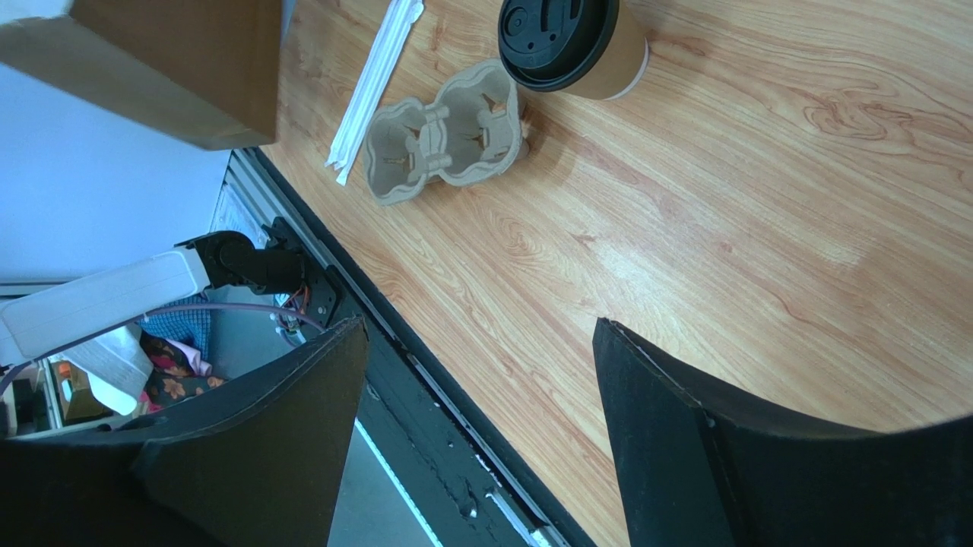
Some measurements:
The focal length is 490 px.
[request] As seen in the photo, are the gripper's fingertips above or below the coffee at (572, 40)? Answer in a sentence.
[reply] In the photo, the gripper's fingertips are below the coffee at (572, 40).
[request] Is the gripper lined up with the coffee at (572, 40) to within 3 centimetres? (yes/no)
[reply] no
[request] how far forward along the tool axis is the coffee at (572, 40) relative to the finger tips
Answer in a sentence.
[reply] The axial distance from the jaws to the coffee at (572, 40) is 221 millimetres.
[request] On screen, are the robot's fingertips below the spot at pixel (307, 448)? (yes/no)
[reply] No.
